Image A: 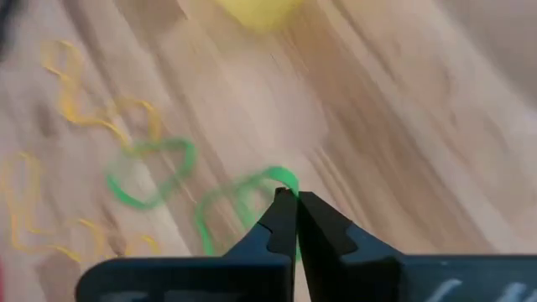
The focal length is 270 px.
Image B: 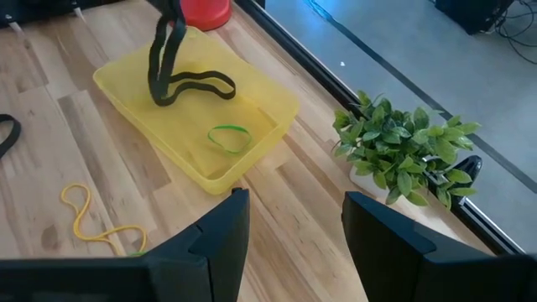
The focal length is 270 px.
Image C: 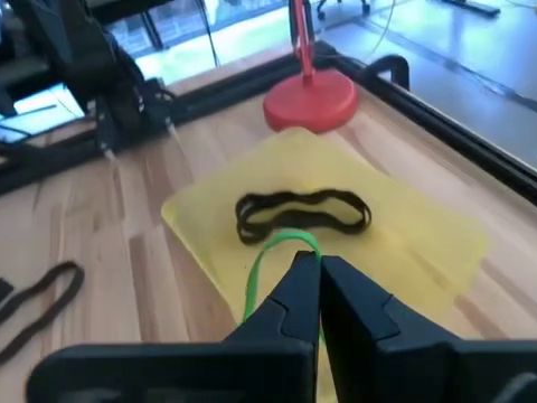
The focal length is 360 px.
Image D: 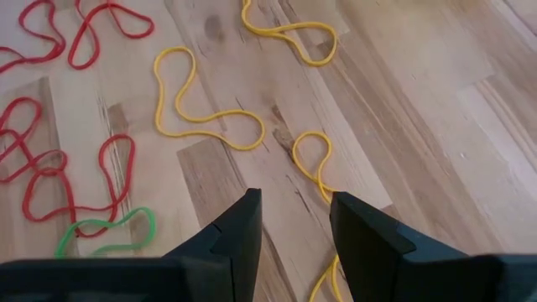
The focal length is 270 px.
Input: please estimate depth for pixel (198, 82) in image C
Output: 71.9 centimetres
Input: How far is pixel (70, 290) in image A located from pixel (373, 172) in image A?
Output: 24.2 centimetres
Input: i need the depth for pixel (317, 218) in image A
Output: 7.8 centimetres
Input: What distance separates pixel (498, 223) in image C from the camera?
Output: 34.4 centimetres
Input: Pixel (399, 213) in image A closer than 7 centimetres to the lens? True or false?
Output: False
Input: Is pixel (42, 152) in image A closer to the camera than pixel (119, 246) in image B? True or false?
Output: True
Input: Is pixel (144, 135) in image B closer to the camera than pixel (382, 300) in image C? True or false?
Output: False
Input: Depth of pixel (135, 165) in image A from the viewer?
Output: 20.4 centimetres
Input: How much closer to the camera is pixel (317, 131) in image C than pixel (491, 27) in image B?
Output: 165.1 centimetres
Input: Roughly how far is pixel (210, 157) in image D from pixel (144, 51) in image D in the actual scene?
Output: 12.1 centimetres
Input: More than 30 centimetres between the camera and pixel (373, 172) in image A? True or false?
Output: False
